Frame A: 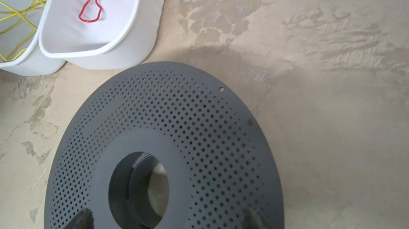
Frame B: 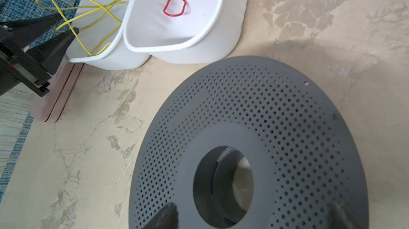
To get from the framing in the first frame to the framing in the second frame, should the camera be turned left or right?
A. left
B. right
A. left
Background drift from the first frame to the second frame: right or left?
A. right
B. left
A. right
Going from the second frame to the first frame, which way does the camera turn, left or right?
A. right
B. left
A. right
